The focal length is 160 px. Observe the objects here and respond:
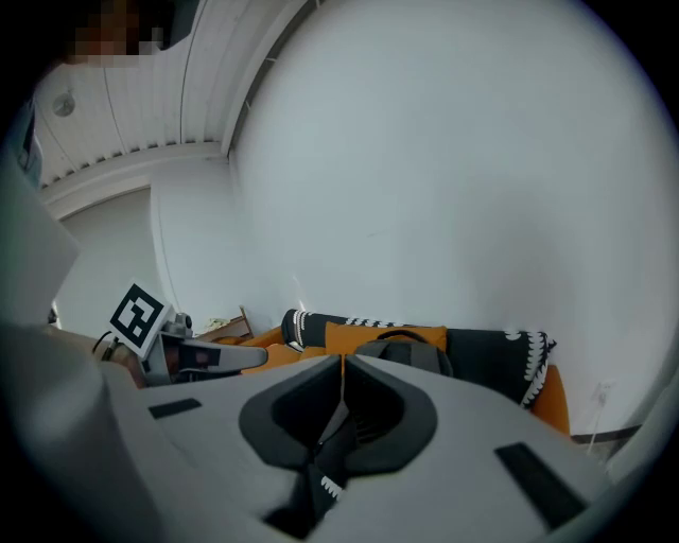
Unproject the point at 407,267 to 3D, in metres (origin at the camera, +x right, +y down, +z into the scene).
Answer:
(0.242, -0.020, 0.540)

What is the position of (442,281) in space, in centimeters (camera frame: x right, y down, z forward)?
(33.2, 2.6, 46.2)

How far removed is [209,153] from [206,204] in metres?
0.73

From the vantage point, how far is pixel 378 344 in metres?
0.43

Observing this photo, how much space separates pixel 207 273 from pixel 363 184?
6.166 ft

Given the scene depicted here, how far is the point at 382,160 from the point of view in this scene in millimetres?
495

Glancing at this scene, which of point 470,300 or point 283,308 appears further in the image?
point 283,308

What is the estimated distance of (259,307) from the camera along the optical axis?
6.127 ft

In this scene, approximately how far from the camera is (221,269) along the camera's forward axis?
1624mm

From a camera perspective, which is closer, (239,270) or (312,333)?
(312,333)

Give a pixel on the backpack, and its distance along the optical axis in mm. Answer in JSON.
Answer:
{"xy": [410, 354], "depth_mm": 354}

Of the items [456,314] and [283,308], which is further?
[283,308]

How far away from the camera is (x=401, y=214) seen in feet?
1.67

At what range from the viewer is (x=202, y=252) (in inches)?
58.94

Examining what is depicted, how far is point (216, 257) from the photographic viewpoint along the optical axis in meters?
1.60

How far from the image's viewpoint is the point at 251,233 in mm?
1568

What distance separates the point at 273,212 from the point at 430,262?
1126 millimetres

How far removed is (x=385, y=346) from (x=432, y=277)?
269mm
